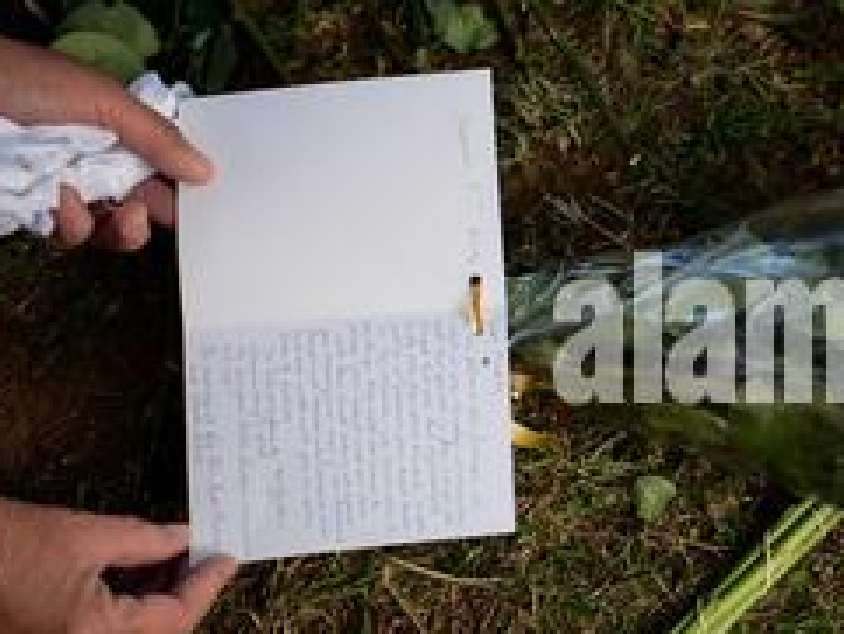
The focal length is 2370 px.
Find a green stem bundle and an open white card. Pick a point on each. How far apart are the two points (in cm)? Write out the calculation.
Green stem bundle: at (733, 597), depth: about 116.6 cm
Open white card: at (344, 320), depth: about 112.9 cm
Offset in the image plane: about 22.9 cm
Depth offset = 116.6 - 112.9 = 3.7 cm
Total distance = sqrt(offset in the image plane^2 + depth offset^2) = sqrt(22.9^2 + 3.7^2) = 23.2 cm
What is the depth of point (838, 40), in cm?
120.9
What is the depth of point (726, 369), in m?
1.072
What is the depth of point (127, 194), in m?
1.136
